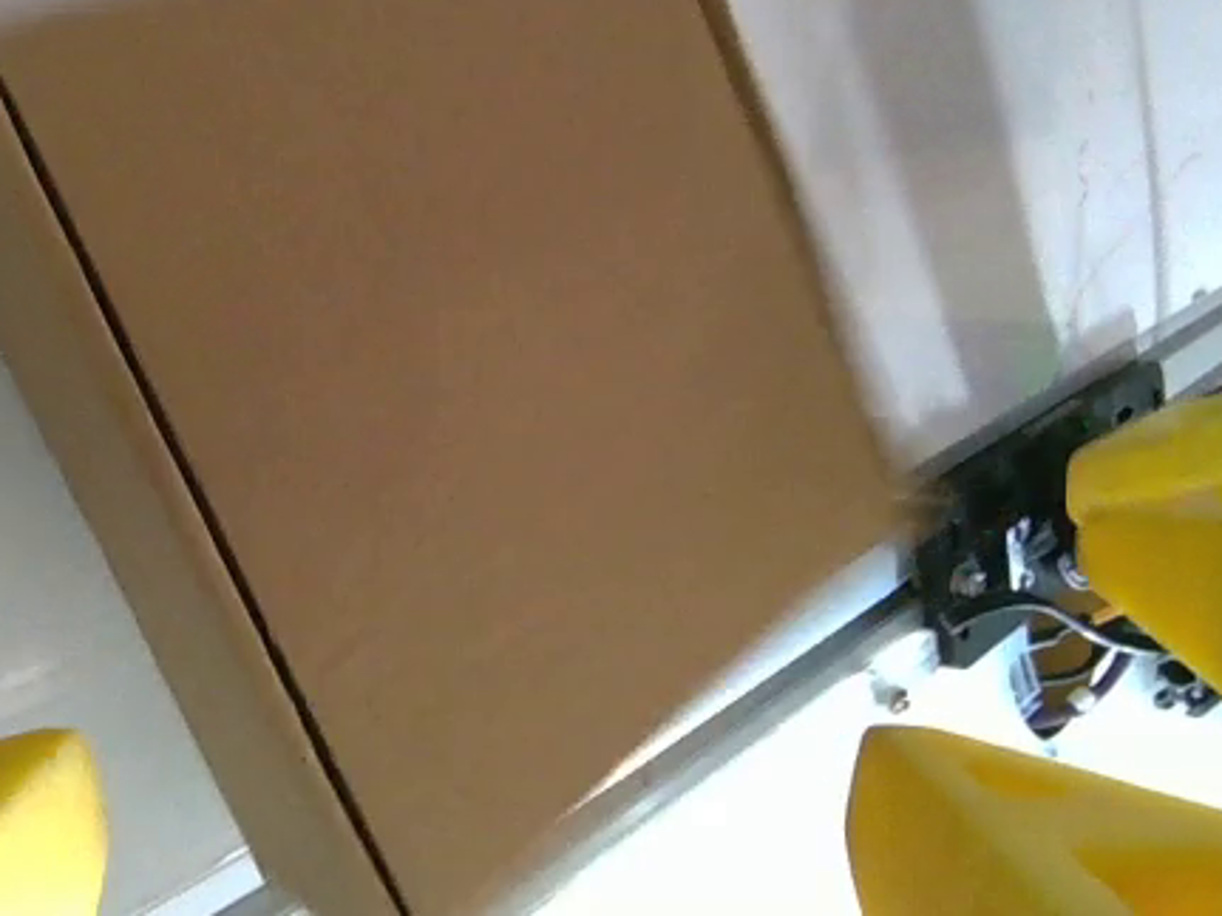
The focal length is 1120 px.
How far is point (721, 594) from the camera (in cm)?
21.2
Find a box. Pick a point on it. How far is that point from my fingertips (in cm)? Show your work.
Where the fingertips would meet: pixel (473, 785), depth ≈ 9.4 cm
Box: pixel (401, 404), depth ≈ 17.9 cm
Forward = object depth - fingertip depth = 17.9 - 9.4 = 8.5 cm
Right of the fingertips ≈ -1.0 cm
Down from the fingertips ≈ -2.9 cm
Distance = √(forward² + right² + down²) = √(8.5² + (-1.0)² + (-2.9)²) = 9.0 cm
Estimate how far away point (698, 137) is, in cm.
22.4
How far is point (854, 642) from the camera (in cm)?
37.6
